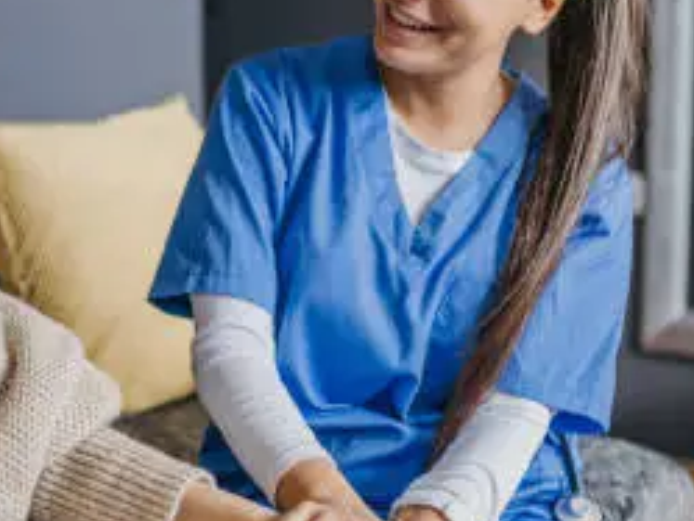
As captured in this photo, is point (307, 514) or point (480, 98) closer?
point (307, 514)

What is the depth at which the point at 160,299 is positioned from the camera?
1.54 metres

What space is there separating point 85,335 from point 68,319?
35 millimetres

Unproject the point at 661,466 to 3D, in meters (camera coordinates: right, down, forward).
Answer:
(0.39, 0.26, 2.11)

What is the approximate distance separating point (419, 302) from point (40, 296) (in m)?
0.80

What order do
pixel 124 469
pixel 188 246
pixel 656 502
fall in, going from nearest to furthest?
pixel 124 469 < pixel 188 246 < pixel 656 502

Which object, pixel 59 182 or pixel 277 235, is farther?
pixel 59 182

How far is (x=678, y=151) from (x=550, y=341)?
5.74 ft

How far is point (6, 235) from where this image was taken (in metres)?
2.18

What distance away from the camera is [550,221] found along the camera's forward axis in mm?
1538

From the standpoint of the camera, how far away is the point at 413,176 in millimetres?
1569

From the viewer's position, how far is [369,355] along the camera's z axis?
1520 mm

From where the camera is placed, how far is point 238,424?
4.72 feet

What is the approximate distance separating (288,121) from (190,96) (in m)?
1.39

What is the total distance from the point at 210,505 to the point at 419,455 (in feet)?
1.12

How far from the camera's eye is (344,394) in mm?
1541

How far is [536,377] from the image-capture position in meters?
1.51

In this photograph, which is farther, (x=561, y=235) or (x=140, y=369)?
(x=140, y=369)

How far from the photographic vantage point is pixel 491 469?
1.43 metres

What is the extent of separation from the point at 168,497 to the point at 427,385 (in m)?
0.41

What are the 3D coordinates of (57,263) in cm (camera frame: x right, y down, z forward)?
(-39, 0, 218)

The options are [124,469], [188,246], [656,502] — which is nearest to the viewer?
[124,469]

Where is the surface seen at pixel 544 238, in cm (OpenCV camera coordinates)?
(18, -2, 153)
